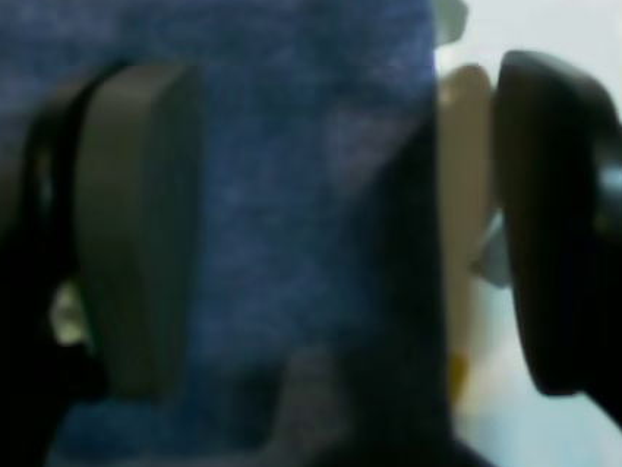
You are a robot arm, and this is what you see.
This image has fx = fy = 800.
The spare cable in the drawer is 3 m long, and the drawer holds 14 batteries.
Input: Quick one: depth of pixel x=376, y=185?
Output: 0.122 meters
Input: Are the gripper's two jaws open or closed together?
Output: The jaws are open, with a wide gap between them.
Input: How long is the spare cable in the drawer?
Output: The spare cable is 3 m long.
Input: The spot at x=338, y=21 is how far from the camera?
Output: 0.115 meters
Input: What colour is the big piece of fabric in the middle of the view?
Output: Dark blue
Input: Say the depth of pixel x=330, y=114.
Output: 0.120 meters
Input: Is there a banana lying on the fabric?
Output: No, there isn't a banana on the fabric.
